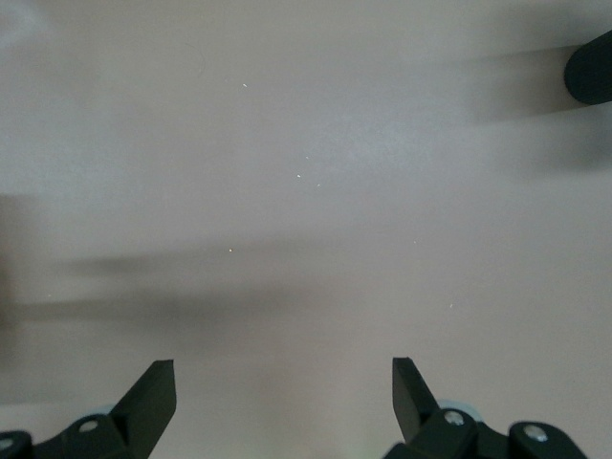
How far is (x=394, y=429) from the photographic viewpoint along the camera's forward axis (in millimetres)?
670

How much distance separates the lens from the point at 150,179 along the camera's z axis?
63.1 centimetres

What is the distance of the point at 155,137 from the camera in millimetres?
621

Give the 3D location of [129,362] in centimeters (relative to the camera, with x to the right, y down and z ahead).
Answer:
(-33.0, 24.3, 67.7)

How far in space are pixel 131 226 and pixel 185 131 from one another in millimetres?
191

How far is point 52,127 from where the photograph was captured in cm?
62.6

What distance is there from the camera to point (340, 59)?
0.59 m

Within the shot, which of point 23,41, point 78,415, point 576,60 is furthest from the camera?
point 78,415

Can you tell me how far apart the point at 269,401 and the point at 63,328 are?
15.78 inches

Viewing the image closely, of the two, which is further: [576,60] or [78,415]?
[78,415]

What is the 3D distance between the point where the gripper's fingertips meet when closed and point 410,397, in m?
0.06

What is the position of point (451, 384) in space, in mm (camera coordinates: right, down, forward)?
(255, 273, 653)

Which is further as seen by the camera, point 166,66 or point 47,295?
point 47,295

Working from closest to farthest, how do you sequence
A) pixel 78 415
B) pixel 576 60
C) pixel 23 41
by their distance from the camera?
pixel 576 60 < pixel 23 41 < pixel 78 415

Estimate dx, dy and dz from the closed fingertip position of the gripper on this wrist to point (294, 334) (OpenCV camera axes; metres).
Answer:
(-0.015, 0.123, 0.491)

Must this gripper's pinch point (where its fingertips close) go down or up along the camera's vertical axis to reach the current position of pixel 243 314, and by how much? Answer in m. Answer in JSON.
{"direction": "down", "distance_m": 0.087}

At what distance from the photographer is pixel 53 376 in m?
0.69

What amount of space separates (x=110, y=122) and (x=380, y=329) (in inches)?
22.89

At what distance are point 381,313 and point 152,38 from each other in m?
0.60

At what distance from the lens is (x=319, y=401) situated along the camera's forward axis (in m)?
0.67

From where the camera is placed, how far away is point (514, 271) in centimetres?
62.1

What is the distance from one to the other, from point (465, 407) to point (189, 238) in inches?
22.56

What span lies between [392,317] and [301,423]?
0.26 metres

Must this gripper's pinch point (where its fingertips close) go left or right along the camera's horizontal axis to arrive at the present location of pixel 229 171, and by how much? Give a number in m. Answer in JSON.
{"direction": "left", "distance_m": 0.121}

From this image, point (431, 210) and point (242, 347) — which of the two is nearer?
point (431, 210)

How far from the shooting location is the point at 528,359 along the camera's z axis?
640mm

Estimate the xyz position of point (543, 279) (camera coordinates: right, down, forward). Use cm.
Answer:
(39.8, 8.2, 62.1)
